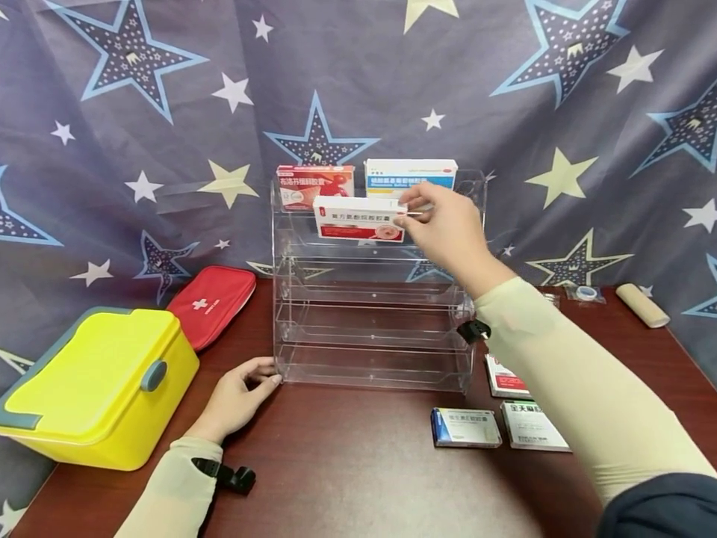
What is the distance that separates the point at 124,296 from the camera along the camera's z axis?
0.725 meters

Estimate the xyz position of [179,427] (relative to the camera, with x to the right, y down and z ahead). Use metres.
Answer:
(-0.282, 0.276, 0.559)

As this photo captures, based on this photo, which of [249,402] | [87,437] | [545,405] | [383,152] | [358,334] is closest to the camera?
[545,405]

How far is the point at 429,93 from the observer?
540 millimetres

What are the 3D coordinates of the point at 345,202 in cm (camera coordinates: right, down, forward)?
(-1.9, -10.3, 50.2)

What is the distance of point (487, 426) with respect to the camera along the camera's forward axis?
52.2 centimetres

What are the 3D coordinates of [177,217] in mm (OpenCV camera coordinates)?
(-365, -115, 716)

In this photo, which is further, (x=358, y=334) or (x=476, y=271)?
(x=358, y=334)

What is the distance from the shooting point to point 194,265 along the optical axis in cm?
82.6

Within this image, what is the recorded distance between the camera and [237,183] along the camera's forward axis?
0.695m

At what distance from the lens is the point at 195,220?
2.434ft

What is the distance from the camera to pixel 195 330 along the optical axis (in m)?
0.683

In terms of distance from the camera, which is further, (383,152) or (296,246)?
(296,246)

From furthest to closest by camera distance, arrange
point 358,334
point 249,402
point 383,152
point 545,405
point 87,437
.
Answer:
point 358,334
point 383,152
point 249,402
point 87,437
point 545,405

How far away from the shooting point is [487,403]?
0.583 metres

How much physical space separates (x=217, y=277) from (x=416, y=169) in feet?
1.702

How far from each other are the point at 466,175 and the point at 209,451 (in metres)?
0.582

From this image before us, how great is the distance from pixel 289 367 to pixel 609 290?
0.669 m

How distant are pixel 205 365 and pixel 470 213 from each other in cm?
54.6

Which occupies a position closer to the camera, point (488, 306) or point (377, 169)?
point (488, 306)

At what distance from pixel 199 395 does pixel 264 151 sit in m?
0.484

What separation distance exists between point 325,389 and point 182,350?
0.242 meters

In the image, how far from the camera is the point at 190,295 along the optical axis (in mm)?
772
